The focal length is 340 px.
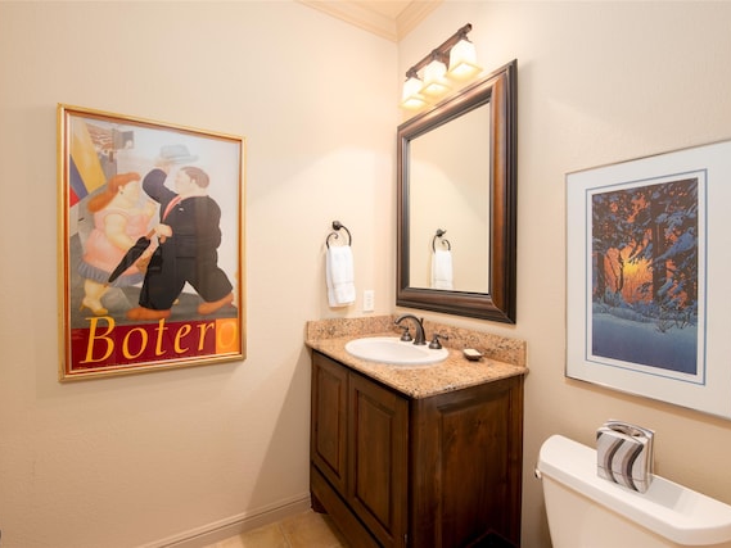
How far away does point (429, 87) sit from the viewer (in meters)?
1.74

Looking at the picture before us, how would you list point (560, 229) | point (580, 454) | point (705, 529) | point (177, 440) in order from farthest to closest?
point (177, 440)
point (560, 229)
point (580, 454)
point (705, 529)

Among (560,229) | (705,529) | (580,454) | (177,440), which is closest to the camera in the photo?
(705,529)

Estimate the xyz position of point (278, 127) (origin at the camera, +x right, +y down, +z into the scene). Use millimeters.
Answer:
(-448, -754, 1767)

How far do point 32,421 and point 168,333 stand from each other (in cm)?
55

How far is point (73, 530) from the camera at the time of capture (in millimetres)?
1387

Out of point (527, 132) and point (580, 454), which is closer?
point (580, 454)

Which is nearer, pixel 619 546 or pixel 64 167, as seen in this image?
pixel 619 546

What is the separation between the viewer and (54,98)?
1321 millimetres

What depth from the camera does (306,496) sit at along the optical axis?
6.14 feet

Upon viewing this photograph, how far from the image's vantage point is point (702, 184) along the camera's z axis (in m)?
0.95

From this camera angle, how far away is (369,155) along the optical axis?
2.04m

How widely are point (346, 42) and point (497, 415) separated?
81.1 inches

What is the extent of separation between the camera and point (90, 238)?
1.37 meters

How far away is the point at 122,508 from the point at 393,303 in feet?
5.28

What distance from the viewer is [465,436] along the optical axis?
125 centimetres

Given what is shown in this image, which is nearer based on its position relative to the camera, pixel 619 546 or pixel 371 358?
pixel 619 546

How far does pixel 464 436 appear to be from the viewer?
1.25 m

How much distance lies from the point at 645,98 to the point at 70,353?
2230 mm

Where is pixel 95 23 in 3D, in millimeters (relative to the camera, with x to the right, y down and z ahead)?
(-1087, -1011, 1383)

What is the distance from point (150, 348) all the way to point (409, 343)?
120 centimetres

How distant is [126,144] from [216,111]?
42cm

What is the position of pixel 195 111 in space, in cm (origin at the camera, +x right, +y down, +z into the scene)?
(-78, -75, 158)
